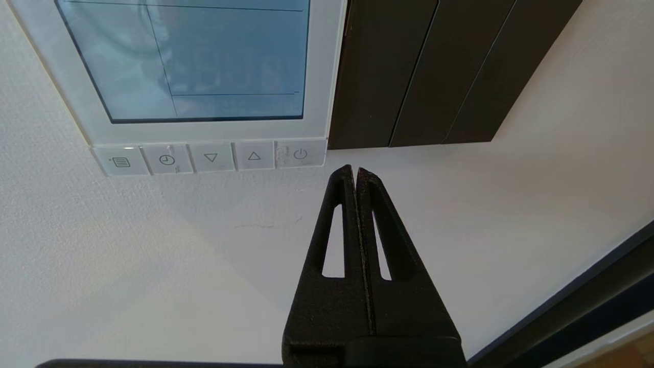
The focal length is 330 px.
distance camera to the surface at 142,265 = 19.0cm.
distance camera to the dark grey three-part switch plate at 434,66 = 11.7cm.
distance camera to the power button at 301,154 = 12.8cm.
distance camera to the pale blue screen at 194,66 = 9.7cm.
